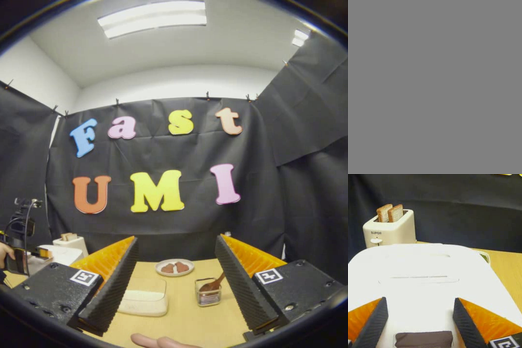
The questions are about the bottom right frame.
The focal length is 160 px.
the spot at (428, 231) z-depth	0.776 metres
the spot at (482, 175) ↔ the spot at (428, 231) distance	0.413 metres
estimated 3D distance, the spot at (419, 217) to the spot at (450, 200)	0.176 metres
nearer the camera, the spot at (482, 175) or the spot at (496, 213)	The spot at (482, 175)
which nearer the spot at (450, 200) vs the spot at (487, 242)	The spot at (450, 200)
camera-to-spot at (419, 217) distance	0.732 metres
